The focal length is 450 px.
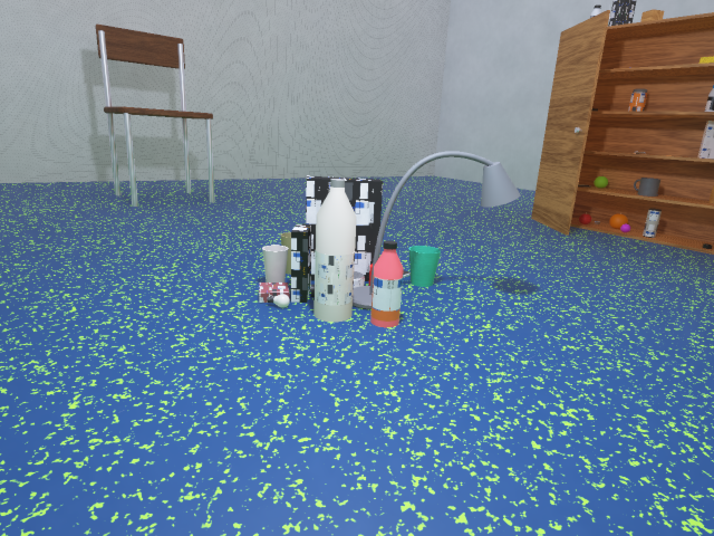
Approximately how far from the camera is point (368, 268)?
1.288 metres

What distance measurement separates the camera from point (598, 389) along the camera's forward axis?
781 millimetres

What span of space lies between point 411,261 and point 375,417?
0.653m

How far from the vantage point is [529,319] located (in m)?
1.074

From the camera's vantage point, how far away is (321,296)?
3.285 feet

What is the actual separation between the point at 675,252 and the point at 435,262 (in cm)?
128.2

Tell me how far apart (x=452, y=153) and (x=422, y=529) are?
806mm

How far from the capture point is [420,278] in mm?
1266

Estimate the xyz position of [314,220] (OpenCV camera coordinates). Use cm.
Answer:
(-11.6, -12.9, 122.9)

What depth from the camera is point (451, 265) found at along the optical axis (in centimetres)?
150.7

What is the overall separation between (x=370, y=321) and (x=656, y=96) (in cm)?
205.2

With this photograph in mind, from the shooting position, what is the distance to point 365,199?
122.9cm

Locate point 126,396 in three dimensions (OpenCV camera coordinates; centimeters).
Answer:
(-35.4, 19.8, 70.5)

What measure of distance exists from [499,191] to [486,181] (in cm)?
3.9

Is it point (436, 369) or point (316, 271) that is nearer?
point (436, 369)

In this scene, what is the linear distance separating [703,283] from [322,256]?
4.299 ft

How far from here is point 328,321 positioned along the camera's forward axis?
101.1 centimetres

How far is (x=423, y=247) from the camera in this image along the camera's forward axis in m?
1.317

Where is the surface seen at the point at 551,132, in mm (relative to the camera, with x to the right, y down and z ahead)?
(1009, -702, 2294)

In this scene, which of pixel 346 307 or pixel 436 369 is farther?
pixel 346 307
